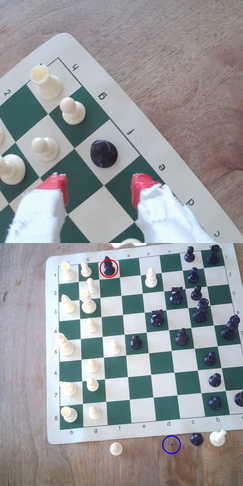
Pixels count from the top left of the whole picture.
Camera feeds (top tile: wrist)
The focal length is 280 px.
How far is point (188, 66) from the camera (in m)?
0.23
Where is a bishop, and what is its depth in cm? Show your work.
Pixel: (103, 153)
Opposite edges: (103, 139), (103, 168)
Apparent size = 168 - 139 = 29 px
Actual size ≈ 2.2 cm
Depth = focal length * actual size / apparent size = 280 * 2.2 / 29 = 21.2 cm
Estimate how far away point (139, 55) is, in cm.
23.9
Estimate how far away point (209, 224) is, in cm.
19.9
